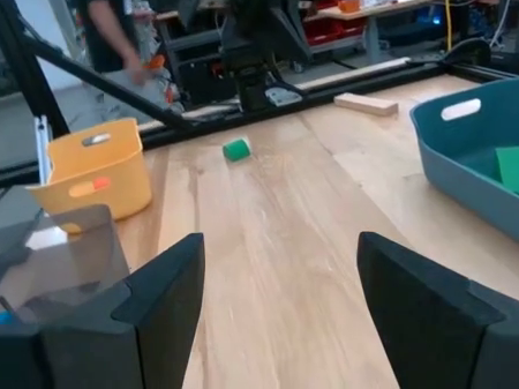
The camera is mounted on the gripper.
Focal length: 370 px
With respect to the gripper tips, the lateral displacement of the green block at 517,163 is 250 millimeters right.
Seen from the wrist camera, the yellow bin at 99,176 is offset from the fingertips by 177 millimeters left.
Counting only the direction the gripper points, the green block at 517,163 is ahead of the jaw tips by 241 millimeters.
The gripper's remaining advance to be level with the yellow bin is 309 millimeters.
